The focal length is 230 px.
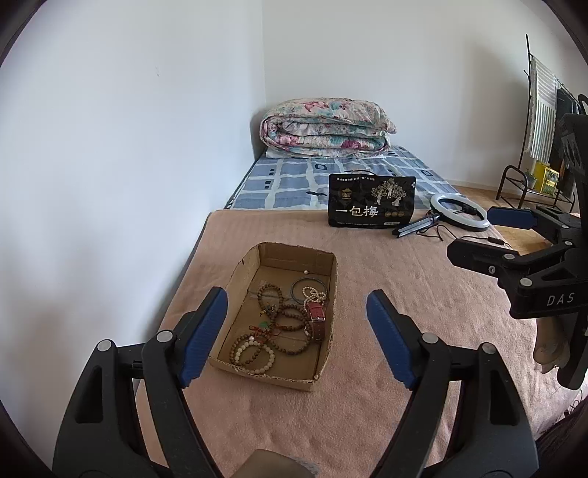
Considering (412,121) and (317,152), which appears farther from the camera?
(412,121)

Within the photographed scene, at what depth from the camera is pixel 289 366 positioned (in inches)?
11.74

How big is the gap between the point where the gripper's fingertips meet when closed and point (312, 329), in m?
0.214

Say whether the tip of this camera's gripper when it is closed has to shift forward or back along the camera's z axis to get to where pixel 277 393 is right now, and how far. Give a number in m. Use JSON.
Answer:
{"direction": "forward", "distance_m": 0.137}

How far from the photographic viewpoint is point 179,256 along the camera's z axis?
0.481 metres

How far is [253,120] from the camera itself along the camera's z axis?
1.116 metres

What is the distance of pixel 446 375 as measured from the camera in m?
0.052

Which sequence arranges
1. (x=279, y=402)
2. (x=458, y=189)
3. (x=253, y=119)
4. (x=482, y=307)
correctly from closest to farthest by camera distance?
(x=279, y=402) → (x=482, y=307) → (x=253, y=119) → (x=458, y=189)

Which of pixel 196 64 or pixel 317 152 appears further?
pixel 317 152

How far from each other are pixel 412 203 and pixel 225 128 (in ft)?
2.207

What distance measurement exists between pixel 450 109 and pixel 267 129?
150.6cm

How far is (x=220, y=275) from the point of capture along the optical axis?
469 millimetres

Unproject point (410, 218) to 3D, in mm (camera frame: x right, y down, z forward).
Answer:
(322, -38, 571)

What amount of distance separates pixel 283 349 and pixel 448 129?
199.9 centimetres

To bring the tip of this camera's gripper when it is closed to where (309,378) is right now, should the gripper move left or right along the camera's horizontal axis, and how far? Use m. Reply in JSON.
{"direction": "right", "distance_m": 0.022}

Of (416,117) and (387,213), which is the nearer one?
(387,213)

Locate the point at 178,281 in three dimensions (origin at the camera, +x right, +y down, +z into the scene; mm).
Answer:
(-268, 113, 466)

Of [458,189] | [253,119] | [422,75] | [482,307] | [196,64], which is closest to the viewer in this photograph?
[482,307]

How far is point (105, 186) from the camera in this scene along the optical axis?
0.248 metres

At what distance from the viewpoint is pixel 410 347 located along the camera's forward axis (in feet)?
0.230

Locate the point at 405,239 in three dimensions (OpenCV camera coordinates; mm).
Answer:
(298, 20, 557)

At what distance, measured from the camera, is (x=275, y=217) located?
65.0cm

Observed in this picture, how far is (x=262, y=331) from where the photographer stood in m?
0.345

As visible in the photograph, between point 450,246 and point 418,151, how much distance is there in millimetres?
1832

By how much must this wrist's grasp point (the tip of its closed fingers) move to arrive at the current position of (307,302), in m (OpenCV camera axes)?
(0.024, 0.095, 0.270)

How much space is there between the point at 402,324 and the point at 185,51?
2.146 feet

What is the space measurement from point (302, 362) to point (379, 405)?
0.138 metres
